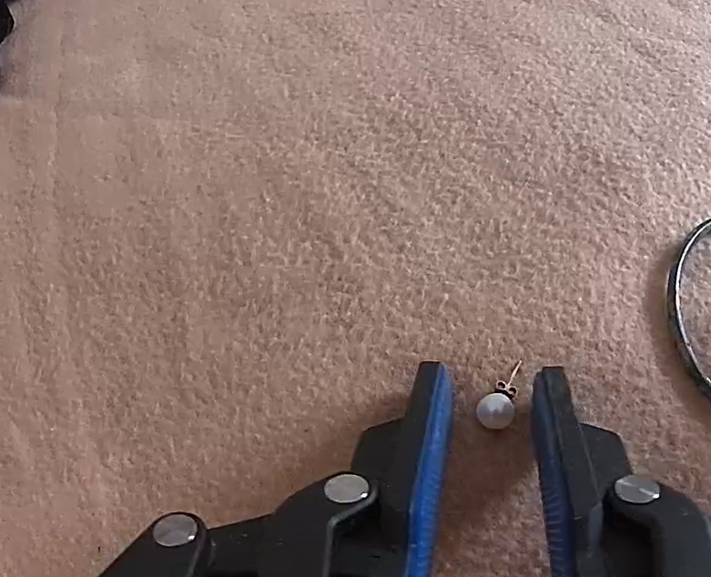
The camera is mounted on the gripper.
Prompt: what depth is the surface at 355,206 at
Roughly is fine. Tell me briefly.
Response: About 16 centimetres from the camera.

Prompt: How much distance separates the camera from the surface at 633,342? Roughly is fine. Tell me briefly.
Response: Estimated at 13 centimetres.

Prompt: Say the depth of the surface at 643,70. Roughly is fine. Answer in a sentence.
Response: The surface at 643,70 sits about 18 centimetres away.

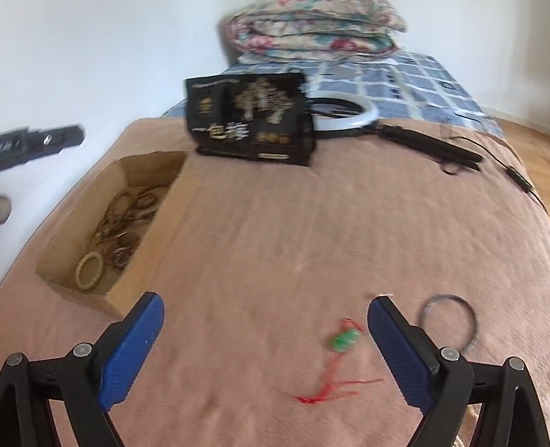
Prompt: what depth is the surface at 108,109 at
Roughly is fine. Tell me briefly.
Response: About 57 centimetres from the camera.

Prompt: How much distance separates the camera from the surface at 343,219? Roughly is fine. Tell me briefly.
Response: Estimated at 35 centimetres.

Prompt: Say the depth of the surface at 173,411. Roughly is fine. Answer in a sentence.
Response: The surface at 173,411 sits about 20 centimetres away.

